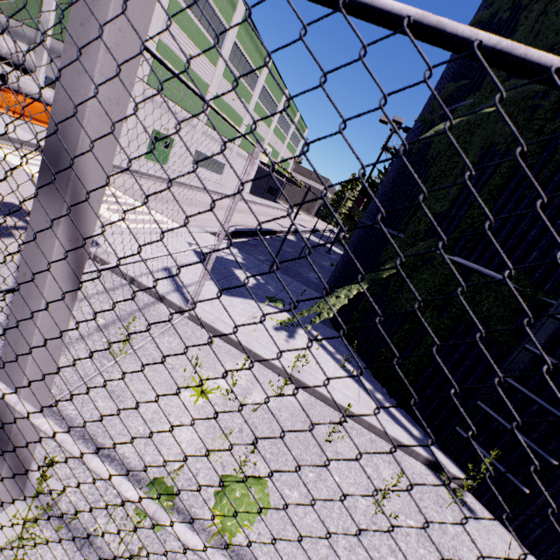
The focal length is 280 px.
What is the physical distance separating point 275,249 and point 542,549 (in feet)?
40.4

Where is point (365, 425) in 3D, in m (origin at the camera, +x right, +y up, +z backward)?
(1.35, -2.30, -4.42)

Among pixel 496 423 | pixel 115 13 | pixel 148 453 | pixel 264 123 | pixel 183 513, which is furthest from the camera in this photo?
pixel 264 123

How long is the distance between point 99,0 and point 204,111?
0.79m

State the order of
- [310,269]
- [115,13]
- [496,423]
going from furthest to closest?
[310,269]
[496,423]
[115,13]

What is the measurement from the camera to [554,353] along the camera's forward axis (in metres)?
3.76

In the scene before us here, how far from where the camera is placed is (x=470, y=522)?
3.65 meters

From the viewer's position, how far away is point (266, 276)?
8844 millimetres

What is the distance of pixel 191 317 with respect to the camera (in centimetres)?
494

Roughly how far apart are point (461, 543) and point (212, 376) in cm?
361

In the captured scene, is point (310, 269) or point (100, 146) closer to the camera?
point (100, 146)

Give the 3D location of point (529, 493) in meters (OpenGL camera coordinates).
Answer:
(3.05, -2.60, -3.42)

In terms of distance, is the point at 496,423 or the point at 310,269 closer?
the point at 496,423

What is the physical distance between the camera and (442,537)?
3.26 metres

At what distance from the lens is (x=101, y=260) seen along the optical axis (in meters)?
5.25

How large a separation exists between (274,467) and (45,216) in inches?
124

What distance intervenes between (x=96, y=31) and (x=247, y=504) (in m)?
3.14

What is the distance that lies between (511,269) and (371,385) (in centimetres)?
550

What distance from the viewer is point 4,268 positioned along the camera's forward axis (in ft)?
13.7

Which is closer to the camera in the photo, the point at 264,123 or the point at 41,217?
the point at 41,217

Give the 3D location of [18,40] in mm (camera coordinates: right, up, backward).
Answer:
(-19618, 17975, -21031)

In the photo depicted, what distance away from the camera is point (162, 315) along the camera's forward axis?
4723 mm

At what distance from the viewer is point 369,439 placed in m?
4.24
